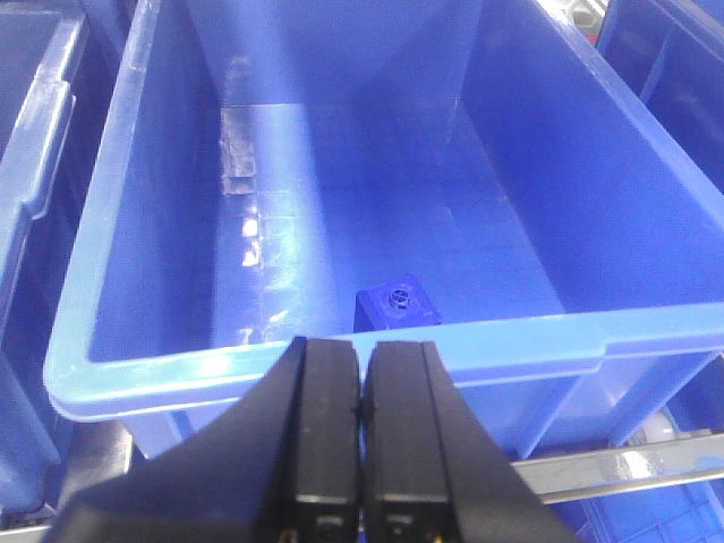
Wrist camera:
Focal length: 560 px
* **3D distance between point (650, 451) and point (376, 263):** 9.7in
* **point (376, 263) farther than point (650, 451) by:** 3.6in
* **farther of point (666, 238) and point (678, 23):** point (678, 23)
